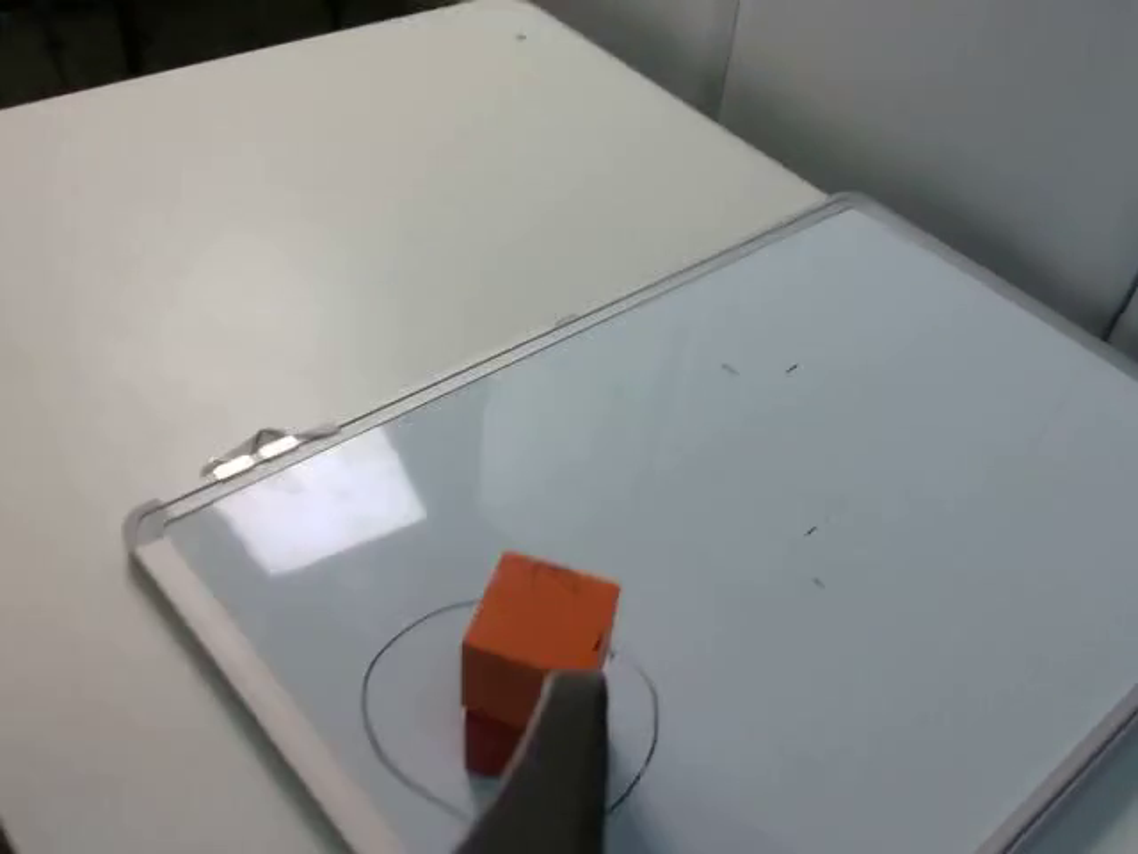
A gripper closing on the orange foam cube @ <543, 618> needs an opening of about 51 mm.
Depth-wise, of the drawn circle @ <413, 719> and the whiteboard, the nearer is the drawn circle.
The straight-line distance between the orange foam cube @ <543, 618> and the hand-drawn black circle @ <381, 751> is 117 mm.
